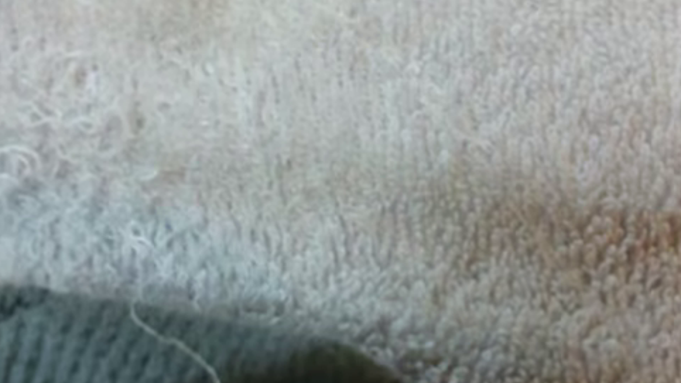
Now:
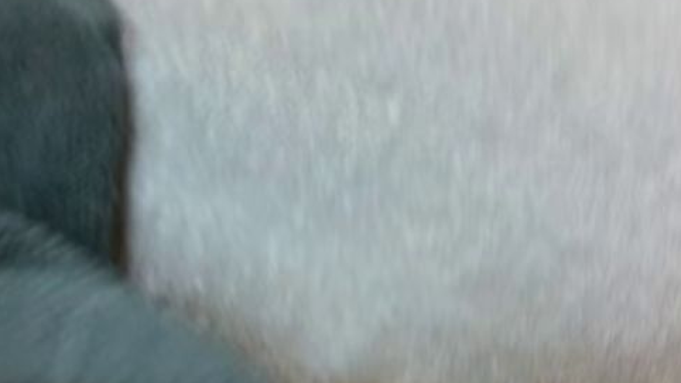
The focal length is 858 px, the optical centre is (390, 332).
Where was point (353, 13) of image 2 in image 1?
out of view
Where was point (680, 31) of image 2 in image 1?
out of view
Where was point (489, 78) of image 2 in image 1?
out of view
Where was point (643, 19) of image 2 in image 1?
out of view
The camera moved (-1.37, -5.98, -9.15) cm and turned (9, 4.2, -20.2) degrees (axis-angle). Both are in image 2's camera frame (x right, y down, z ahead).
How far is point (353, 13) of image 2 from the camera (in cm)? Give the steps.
Same point in image 1: out of view, so can't triangulate
Estimated depth ≈ 26.0 cm
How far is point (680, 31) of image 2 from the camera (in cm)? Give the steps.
Same point in image 1: out of view, so can't triangulate
Estimated depth ≈ 27.6 cm
